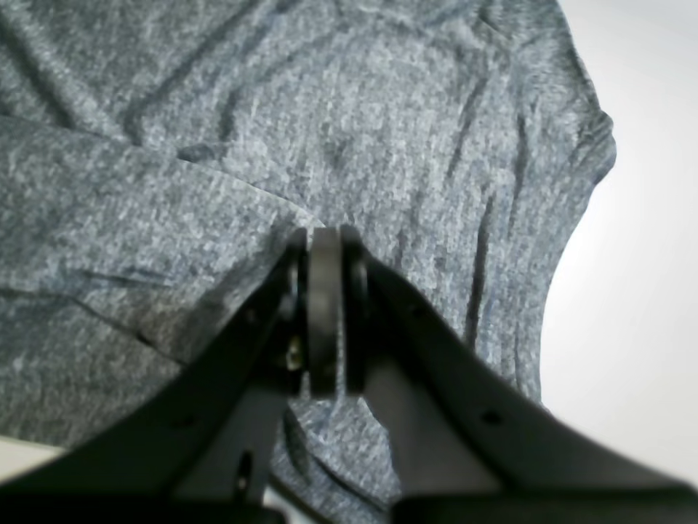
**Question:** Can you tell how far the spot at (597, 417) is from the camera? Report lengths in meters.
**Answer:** 0.228

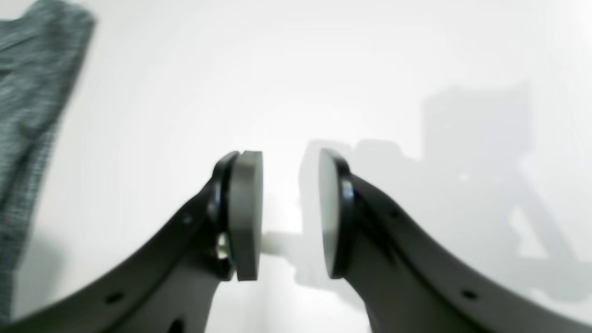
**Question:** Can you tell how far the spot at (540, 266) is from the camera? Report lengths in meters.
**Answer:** 0.135

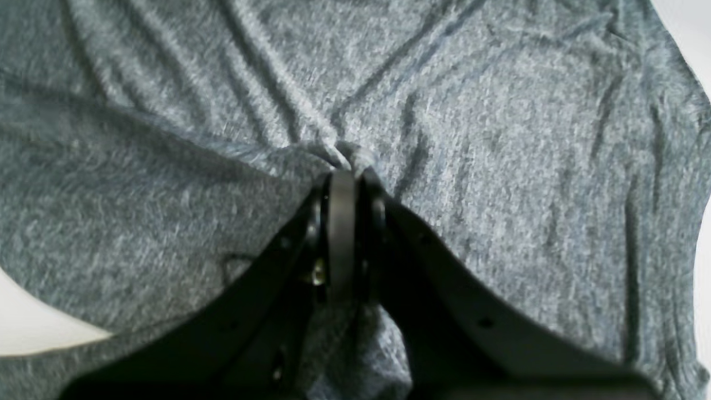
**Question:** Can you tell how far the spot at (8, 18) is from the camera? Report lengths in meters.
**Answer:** 0.205

